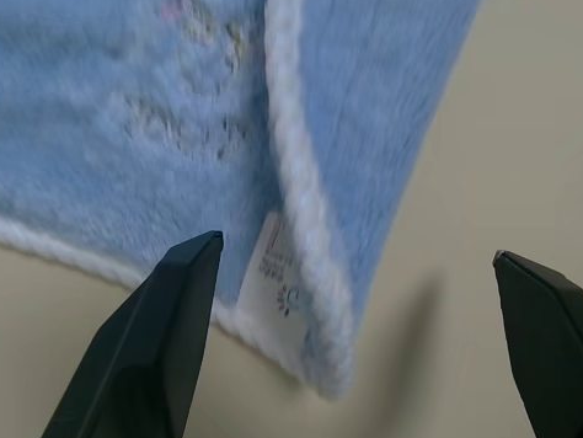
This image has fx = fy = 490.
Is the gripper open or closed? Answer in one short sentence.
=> The gripper is open.
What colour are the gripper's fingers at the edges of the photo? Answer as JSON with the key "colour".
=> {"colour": "black"}
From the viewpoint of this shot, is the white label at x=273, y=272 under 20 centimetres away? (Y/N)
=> Y.
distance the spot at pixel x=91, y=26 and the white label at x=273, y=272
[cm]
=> 8.4
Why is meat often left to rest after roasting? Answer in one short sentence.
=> Resting helps the meat keep its juices when it is cut.
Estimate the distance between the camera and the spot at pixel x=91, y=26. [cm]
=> 13.5
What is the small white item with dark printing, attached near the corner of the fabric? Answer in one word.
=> Label
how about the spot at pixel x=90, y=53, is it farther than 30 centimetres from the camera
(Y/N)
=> N.
